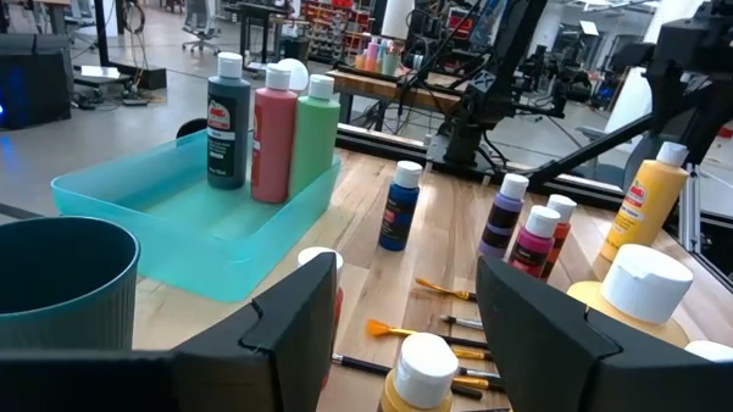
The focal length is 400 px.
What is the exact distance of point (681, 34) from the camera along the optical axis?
0.431 metres

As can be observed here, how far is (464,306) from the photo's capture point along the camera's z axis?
1.298 ft

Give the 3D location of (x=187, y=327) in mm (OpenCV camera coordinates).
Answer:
(-143, 97, 315)

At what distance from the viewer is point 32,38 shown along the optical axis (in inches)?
103.49

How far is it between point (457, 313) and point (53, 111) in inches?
129.51

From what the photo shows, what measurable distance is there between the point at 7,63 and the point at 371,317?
3115mm

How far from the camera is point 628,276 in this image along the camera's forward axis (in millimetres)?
210

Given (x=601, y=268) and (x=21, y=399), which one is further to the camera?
(x=601, y=268)

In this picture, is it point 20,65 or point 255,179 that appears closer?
point 255,179

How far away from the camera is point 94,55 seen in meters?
3.512

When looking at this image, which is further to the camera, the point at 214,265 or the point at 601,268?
the point at 601,268

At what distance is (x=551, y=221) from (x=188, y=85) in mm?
4031

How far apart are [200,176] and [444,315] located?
375 mm

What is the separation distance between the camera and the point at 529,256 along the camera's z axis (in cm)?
39.2

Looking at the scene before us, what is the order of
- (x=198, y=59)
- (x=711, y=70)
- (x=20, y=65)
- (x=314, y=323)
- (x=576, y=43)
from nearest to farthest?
(x=314, y=323), (x=711, y=70), (x=20, y=65), (x=576, y=43), (x=198, y=59)

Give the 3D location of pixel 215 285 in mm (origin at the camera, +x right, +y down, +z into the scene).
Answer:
(-128, 68, 336)

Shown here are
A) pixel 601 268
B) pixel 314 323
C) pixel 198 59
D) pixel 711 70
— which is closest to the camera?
pixel 314 323

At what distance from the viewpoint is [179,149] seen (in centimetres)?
49.8

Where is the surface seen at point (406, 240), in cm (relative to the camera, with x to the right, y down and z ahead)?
(4.8, 4.2, 47.4)

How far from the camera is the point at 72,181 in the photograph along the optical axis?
0.363 m

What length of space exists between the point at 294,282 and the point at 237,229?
39.8 centimetres

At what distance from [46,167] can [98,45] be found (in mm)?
1784

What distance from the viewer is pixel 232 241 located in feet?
1.009
